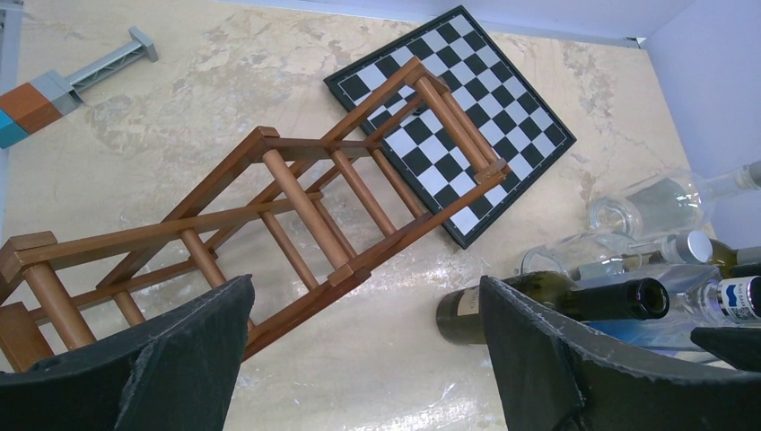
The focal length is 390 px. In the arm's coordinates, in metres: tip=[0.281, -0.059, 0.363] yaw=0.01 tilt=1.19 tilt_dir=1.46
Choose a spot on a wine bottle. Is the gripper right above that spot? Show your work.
Wine bottle: at (635, 298)
Spot straight below the gripper: (318, 313)
Gap right in the image ≈ 0.211 m
Gap up in the image ≈ 0.010 m
Image right, in the arm's axes = (cos(yaw), sin(yaw)) = (cos(0.01), sin(0.01)) = (1.000, 0.010)
Image up, in the arm's axes = (-sin(yaw), cos(yaw)) = (-0.010, 1.000)
Move = gap right × image right + gap up × image up = 0.211 × (1.000, 0.010) + 0.010 × (-0.010, 1.000) = (0.211, 0.012) m
Target = tip + move = (0.281, -0.059) + (0.211, 0.012) = (0.492, -0.047) m
Length of the move = √(0.211² + 0.012²) = 0.211 m
Lined up (within 0.02 m)? 0.211 ≥ 0.02, so no
